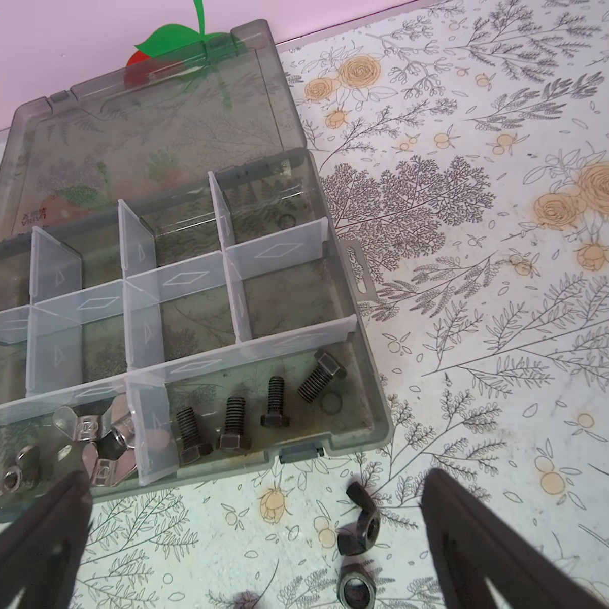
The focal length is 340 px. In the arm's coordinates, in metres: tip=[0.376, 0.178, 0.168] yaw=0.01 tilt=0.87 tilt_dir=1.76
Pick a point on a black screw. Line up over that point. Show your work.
Black screw: pixel (274, 419)
Spot straight below the gripper: (293, 467)
Error right in the picture ≈ -0.014 m
Error up in the picture ≈ 0.026 m
Picture right, in the arm's axes = (cos(yaw), sin(yaw)) = (cos(0.01), sin(0.01)) = (1.000, 0.010)
Picture up, in the arm's axes = (-sin(yaw), cos(yaw)) = (-0.010, 1.000)
Move = error right × picture right + error up × picture up = -0.014 × (1.000, 0.010) + 0.026 × (-0.010, 1.000) = (-0.014, 0.026) m
Goal = tip + move = (0.376, 0.178) + (-0.014, 0.026) = (0.362, 0.204) m
Distance to move = √((-0.014)² + 0.026²) = 0.030 m
Lined up before moving (within 0.02 m)? 0.030 ≥ 0.02, so no
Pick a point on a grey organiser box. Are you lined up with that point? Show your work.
Grey organiser box: pixel (182, 295)
Spot straight below the gripper: (293, 467)
Error right in the picture ≈ -0.090 m
Error up in the picture ≈ 0.120 m
Picture right, in the arm's axes = (cos(yaw), sin(yaw)) = (cos(0.01), sin(0.01)) = (1.000, 0.010)
Picture up, in the arm's axes = (-sin(yaw), cos(yaw)) = (-0.010, 1.000)
Move = error right × picture right + error up × picture up = -0.090 × (1.000, 0.010) + 0.120 × (-0.010, 1.000) = (-0.091, 0.119) m
Goal = tip + move = (0.376, 0.178) + (-0.091, 0.119) = (0.285, 0.297) m
Distance to move = √((-0.091)² + 0.119²) = 0.150 m
Lined up (within 0.02 m)? 0.150 ≥ 0.02, so no
